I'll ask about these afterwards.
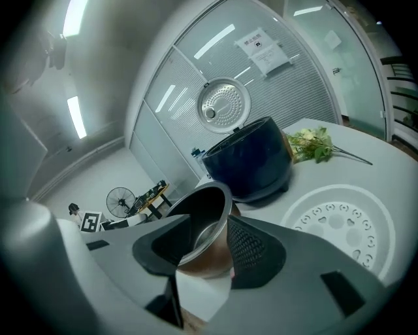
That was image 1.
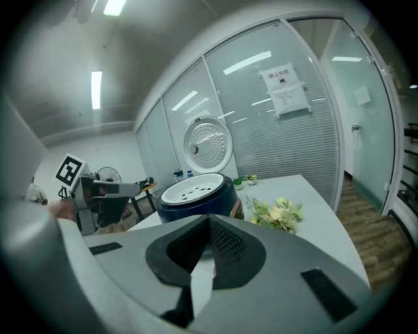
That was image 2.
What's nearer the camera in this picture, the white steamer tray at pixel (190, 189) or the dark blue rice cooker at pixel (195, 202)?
The dark blue rice cooker.
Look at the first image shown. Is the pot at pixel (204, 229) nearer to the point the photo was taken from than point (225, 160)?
No.
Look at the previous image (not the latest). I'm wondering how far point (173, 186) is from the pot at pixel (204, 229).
Approximately 2458mm.
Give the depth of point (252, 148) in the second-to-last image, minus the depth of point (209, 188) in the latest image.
-151mm.
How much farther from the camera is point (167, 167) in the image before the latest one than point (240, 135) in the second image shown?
1188mm.
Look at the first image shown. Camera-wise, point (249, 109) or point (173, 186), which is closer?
Point (249, 109).
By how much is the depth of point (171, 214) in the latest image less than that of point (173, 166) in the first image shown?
1829mm.
